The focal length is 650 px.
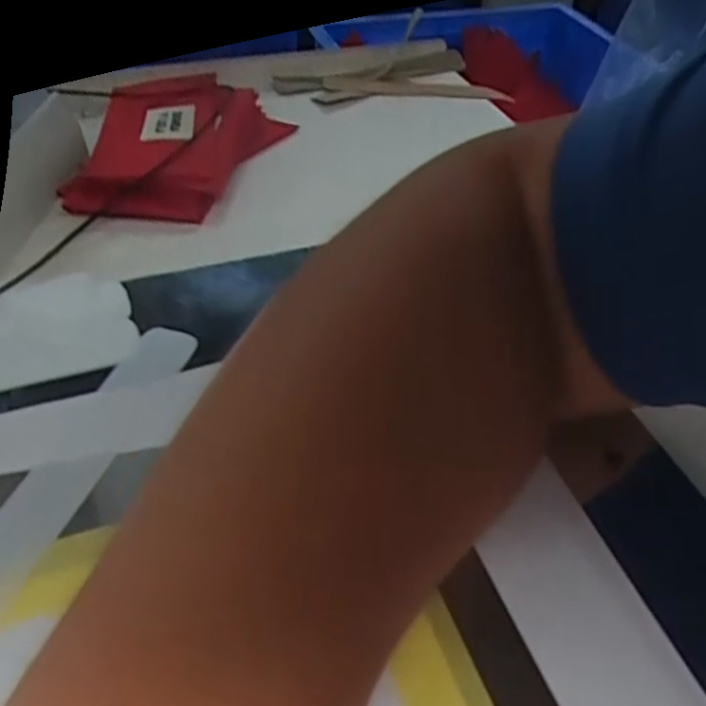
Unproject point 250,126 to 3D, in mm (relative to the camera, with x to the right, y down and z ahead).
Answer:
(-75, -167, 479)

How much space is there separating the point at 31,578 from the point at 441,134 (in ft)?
1.624

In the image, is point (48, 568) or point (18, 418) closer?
point (48, 568)

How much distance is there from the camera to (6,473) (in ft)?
0.814

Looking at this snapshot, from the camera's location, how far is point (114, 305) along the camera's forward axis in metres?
0.311

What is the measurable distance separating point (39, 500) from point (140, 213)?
8.42 inches

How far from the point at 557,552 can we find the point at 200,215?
284 millimetres

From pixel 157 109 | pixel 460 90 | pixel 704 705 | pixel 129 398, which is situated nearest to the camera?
pixel 704 705

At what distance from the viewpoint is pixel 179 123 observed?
0.450 metres

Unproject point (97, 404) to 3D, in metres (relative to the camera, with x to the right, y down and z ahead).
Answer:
(-0.106, 0.021, 0.269)

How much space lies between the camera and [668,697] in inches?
7.83

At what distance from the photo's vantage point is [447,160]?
9.86 inches

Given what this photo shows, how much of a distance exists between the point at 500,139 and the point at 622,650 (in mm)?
183

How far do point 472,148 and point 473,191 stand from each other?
0.064 feet

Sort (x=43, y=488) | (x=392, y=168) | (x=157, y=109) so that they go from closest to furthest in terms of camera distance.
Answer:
(x=43, y=488), (x=157, y=109), (x=392, y=168)

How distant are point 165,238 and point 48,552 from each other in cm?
22.2

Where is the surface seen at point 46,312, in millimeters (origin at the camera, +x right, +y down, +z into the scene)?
(-143, -19, 303)

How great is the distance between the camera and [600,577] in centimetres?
22.4

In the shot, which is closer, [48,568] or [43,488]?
[48,568]

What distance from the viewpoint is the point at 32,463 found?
0.251 metres

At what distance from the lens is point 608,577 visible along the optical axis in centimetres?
22.4

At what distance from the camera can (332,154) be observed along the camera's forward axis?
24.15 inches

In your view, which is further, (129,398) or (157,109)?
(157,109)
